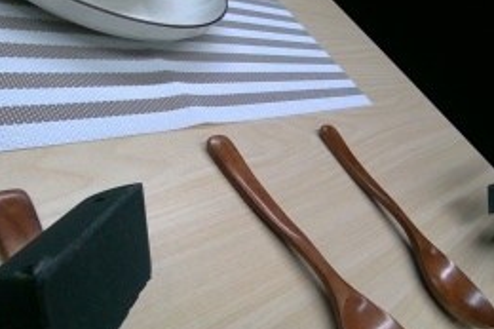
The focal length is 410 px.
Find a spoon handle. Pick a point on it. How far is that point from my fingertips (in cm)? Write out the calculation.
Where the fingertips would meet: at (327, 202), depth ≈ 11.4 cm
Spoon handle: at (227, 156), depth ≈ 23.9 cm
Forward = object depth - fingertip depth = 23.9 - 11.4 = 12.5 cm
Right of the fingertips ≈ -4.8 cm
Down from the fingertips ≈ -1.8 cm
Distance = √(forward² + right² + down²) = √(12.5² + (-4.8)² + (-1.8)²) = 13.5 cm
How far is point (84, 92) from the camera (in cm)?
22.0
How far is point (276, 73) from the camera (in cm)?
35.1
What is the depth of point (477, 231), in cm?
36.7
